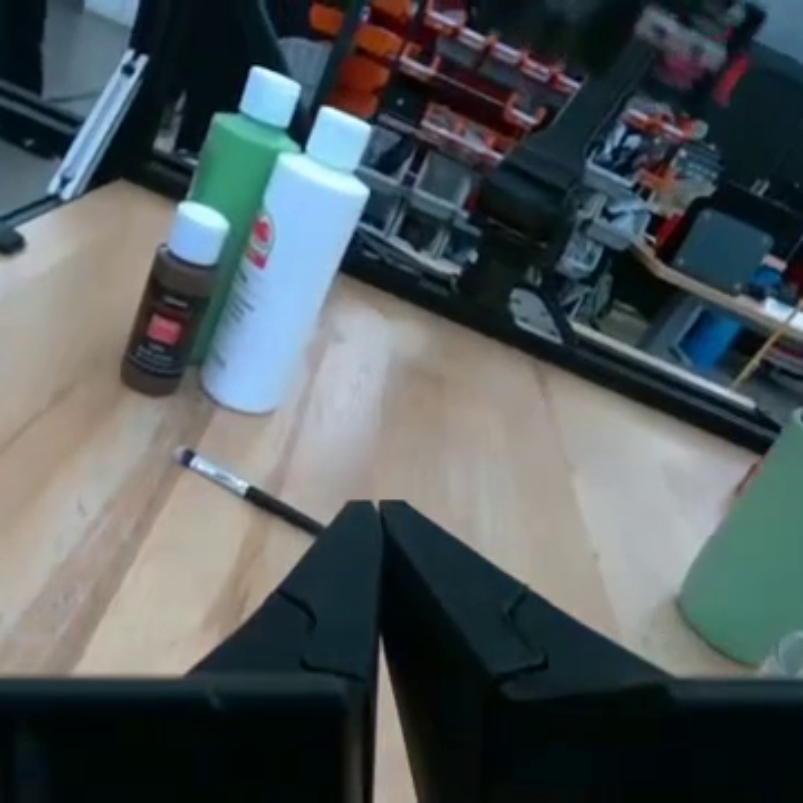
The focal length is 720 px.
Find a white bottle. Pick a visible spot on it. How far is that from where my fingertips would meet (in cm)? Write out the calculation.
Where the fingertips would meet: at (372, 527), depth ≈ 10.9 cm
White bottle: at (315, 192), depth ≈ 35.2 cm
Forward = object depth − fingertip depth = 35.2 − 10.9 = 24.3 cm
Right of the fingertips ≈ -0.4 cm
Down from the fingertips ≈ -12.2 cm
Total distance = √(forward² + right² + down²) = √(24.3² + (-0.4)² + (-12.2)²) = 27.2 cm
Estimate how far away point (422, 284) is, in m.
0.67
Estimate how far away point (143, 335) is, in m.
0.37
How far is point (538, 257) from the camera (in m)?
0.65
